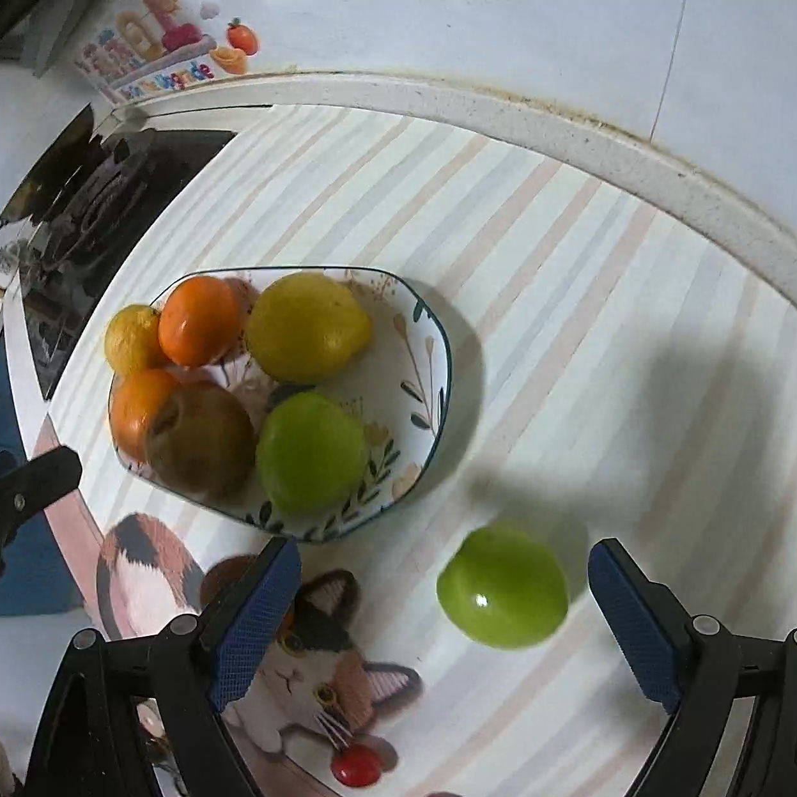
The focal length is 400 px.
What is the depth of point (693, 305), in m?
0.21
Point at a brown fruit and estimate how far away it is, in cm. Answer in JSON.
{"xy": [199, 438], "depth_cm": 17.4}
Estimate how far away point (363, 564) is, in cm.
21.2
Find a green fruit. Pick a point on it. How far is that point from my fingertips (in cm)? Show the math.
Where the fingertips would meet: pixel (445, 543), depth ≈ 12.9 cm
Green fruit: pixel (311, 450), depth ≈ 17.1 cm
Ahead = object depth - fingertip depth = 17.1 - 12.9 = 4.2 cm
Right of the fingertips ≈ -6.0 cm
Down from the fingertips ≈ -2.9 cm
Total distance = √(ahead² + right² + down²) = √(4.2² + (-6.0)² + (-2.9)²) = 7.9 cm
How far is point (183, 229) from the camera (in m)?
0.30
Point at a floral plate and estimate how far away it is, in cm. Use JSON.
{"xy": [427, 389], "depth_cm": 20.4}
